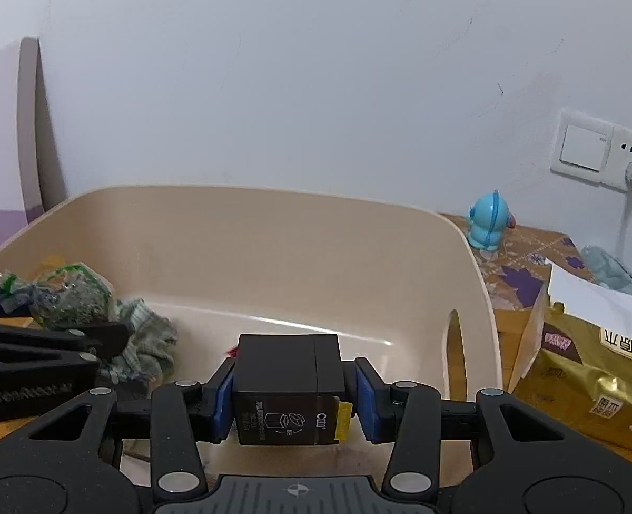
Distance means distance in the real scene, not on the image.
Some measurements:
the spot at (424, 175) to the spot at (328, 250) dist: 27.7 centimetres.
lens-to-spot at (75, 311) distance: 17.2 centimetres.
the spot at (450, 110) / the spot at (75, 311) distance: 45.8 centimetres.
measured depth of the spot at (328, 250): 28.7 centimetres.
